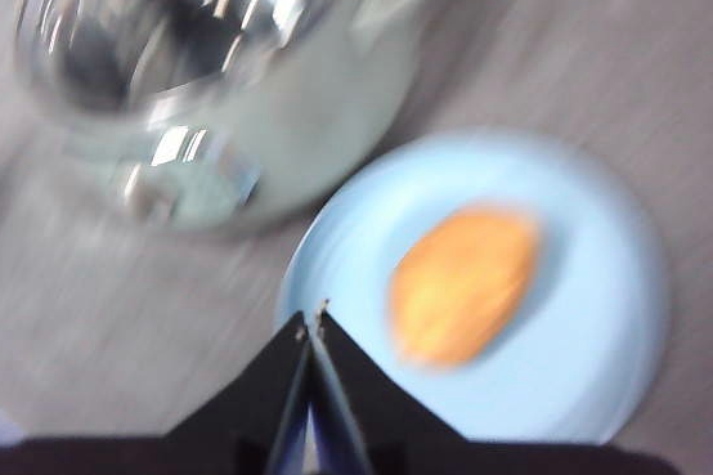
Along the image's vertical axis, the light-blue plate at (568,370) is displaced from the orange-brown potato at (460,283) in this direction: down.
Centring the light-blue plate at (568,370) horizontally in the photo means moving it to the left.
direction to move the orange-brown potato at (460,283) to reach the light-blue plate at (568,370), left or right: right
